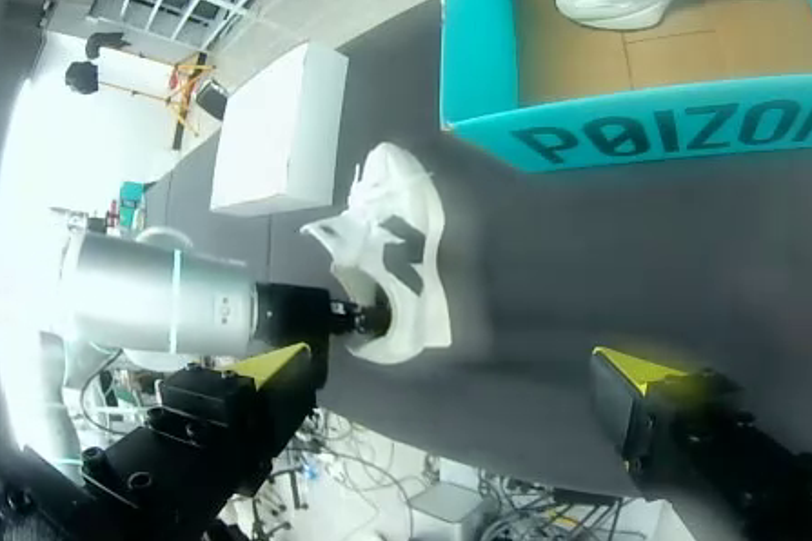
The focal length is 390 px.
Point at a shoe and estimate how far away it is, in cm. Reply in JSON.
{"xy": [382, 242], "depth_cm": 44.2}
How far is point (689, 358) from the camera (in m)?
0.309
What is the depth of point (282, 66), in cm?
64.3
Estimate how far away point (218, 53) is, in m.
3.808
